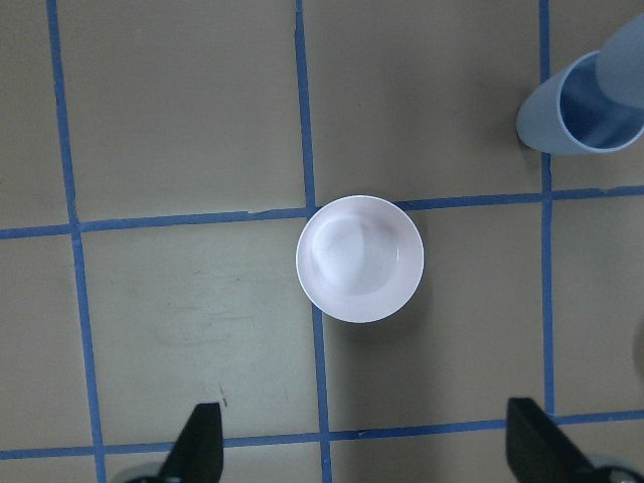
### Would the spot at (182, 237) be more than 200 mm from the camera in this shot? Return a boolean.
True

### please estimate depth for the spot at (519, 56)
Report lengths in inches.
18.3 in.

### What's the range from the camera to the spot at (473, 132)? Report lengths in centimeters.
47.0 cm.

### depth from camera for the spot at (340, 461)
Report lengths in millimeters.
501 mm.

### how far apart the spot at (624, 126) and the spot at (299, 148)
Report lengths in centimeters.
28.8 cm.

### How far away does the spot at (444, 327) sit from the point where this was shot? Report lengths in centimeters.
48.9 cm.

